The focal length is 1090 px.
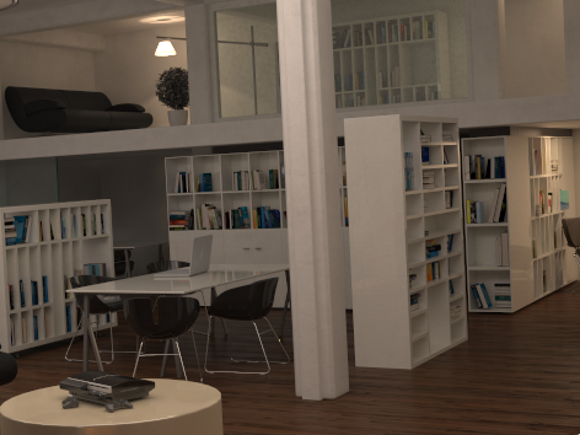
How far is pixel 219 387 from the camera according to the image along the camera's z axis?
1111cm

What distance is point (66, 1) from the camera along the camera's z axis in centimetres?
1875

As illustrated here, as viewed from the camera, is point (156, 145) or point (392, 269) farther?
point (156, 145)

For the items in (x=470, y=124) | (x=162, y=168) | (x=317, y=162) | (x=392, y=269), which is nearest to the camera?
(x=317, y=162)

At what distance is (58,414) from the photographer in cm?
742

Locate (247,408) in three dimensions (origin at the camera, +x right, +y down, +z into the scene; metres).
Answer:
(-0.39, 1.76, 10.09)

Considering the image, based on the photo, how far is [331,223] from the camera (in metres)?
10.4

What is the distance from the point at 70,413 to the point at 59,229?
6957 millimetres

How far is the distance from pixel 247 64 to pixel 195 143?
67.2 inches

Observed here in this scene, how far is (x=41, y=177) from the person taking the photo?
62.4 ft

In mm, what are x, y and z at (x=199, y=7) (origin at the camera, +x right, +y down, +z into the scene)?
(-1495, -3469, 17982)

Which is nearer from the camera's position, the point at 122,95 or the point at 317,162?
the point at 317,162

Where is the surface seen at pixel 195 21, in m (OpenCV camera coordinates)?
(-1.56, -3.26, 18.03)

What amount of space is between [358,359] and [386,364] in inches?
12.7

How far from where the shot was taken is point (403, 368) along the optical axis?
11.8 meters

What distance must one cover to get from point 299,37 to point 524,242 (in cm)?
714

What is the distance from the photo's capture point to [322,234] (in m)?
10.3

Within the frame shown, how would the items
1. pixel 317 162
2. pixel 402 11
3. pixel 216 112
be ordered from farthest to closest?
pixel 216 112 → pixel 402 11 → pixel 317 162

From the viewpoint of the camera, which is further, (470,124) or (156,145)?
(156,145)

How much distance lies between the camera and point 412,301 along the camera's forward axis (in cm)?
1211

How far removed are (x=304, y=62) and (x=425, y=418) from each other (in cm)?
341

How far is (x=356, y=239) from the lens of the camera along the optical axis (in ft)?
39.2

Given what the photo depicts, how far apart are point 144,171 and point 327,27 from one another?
13348mm
